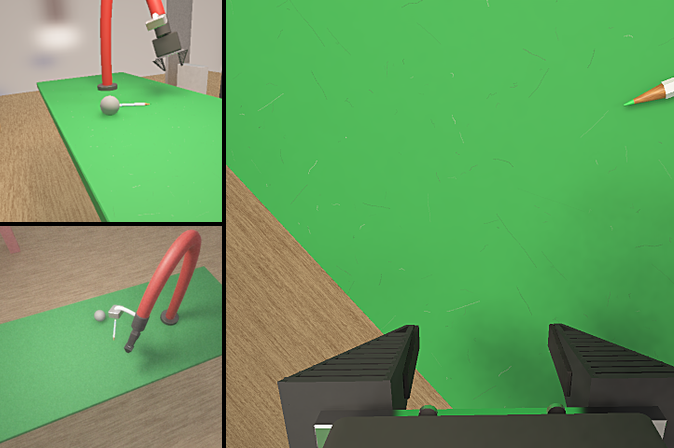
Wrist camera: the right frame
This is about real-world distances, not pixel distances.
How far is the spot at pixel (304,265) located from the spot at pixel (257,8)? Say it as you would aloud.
forty-eight inches
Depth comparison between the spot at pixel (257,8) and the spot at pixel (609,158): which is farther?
the spot at pixel (257,8)
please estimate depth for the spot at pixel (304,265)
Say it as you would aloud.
fifty-five inches
